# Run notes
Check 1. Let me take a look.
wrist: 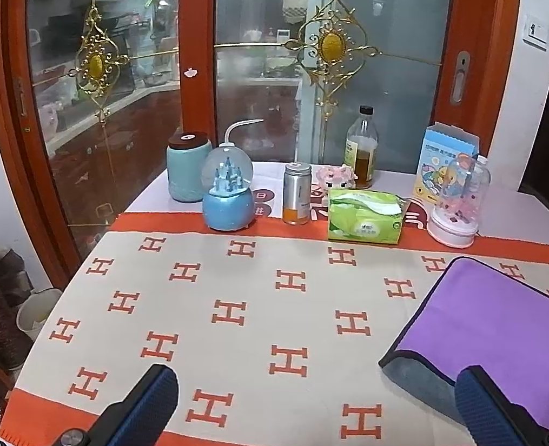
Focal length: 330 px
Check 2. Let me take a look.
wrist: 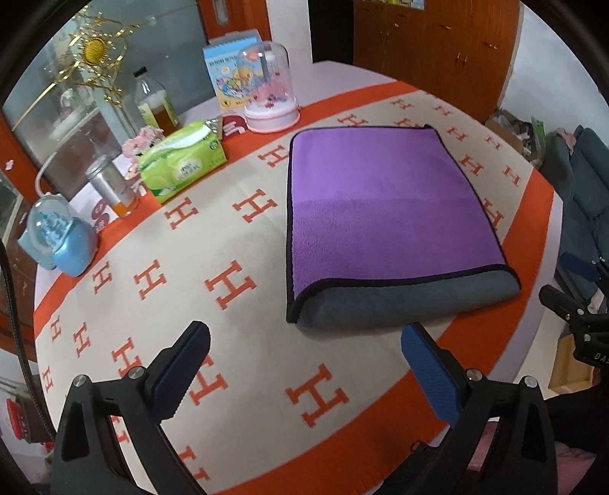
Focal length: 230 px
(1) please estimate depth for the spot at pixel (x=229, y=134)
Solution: 0.406 m.
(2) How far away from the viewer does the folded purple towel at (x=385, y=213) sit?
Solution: 0.275 m.
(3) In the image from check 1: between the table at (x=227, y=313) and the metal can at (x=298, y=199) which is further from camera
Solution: The metal can.
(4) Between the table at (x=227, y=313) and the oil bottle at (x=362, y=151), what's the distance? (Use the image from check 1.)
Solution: 0.487 m.
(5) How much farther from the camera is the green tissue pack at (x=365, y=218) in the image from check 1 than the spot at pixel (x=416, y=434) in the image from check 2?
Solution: 0.412 m.
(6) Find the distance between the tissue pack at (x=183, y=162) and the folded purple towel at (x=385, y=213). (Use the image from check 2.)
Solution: 0.293 m.
